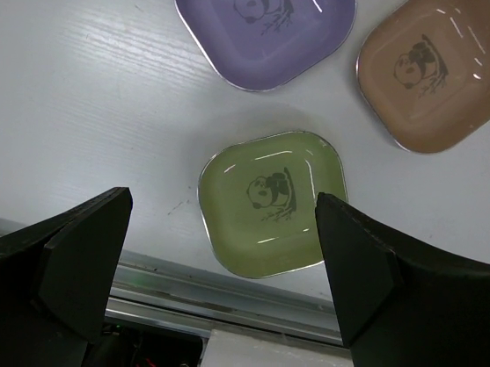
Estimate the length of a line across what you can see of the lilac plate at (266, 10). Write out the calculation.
Actual size ≈ 15.5 cm
Endpoints: (181, 18), (354, 18)
Size in pixels = 354 − 181 = 173 px
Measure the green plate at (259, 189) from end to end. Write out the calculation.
Actual size ≈ 14.8 cm
Endpoints: (204, 221), (345, 188)
Size in pixels = √((345 − 204)² + (221 − 188)²) = 145 px
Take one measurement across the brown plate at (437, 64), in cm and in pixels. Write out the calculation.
Actual size ≈ 14.1 cm
Endpoints: (399, 8), (483, 123)
Size in pixels = √((483 − 399)² + (123 − 8)²) = 142 px
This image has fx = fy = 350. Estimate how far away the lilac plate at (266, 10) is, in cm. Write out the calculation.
Depth = focal length × actual size / size in pixels = 350 × 15.5 / 173 = 31.4 cm
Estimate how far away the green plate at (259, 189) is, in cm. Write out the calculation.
Depth = focal length × actual size / size in pixels = 350 × 14.8 / 145 = 35.7 cm
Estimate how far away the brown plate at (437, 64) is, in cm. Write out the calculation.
Depth = focal length × actual size / size in pixels = 350 × 14.1 / 142 = 34.8 cm
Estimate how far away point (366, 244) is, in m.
0.091
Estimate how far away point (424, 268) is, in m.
0.067
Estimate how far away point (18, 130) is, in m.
0.340
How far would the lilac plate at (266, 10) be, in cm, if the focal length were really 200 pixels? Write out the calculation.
Depth = focal length × actual size / size in pixels = 200 × 15.5 / 173 = 17.9 cm
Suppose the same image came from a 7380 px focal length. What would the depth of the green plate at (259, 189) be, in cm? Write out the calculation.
Depth = focal length × actual size / size in pixels = 7380 × 14.8 / 145 = 753.3 cm
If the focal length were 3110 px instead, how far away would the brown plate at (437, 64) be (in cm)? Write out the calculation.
Depth = focal length × actual size / size in pixels = 3110 × 14.1 / 142 = 308.8 cm
